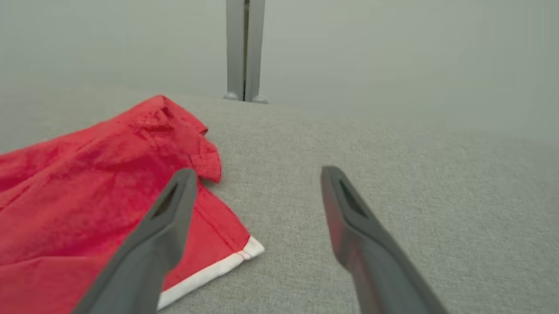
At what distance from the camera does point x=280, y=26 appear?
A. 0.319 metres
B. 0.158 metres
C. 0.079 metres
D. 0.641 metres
D.
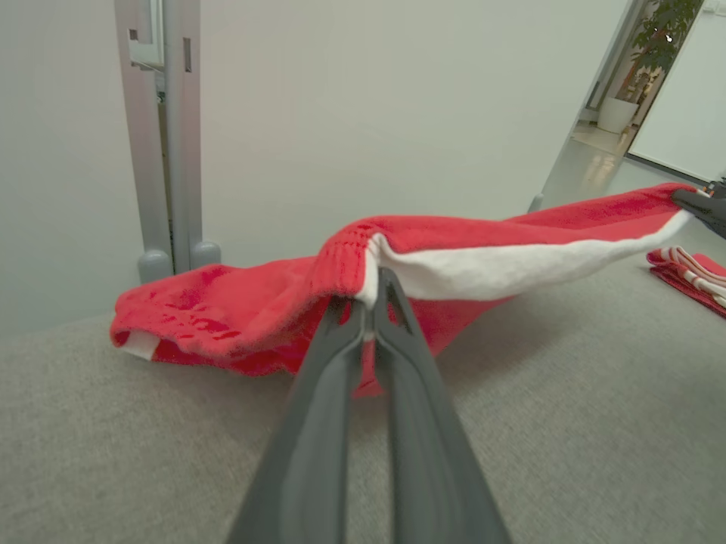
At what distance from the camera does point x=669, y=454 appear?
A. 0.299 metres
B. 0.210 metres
B.
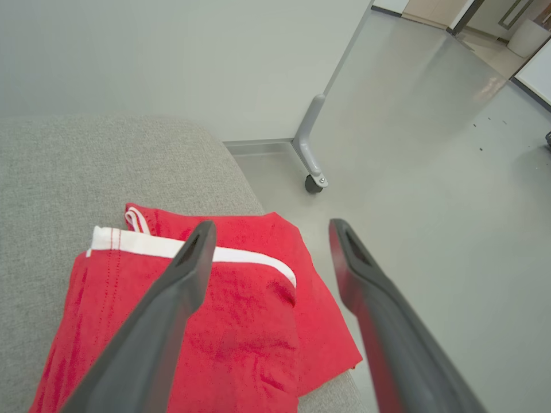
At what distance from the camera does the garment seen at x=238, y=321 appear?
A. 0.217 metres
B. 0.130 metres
A.
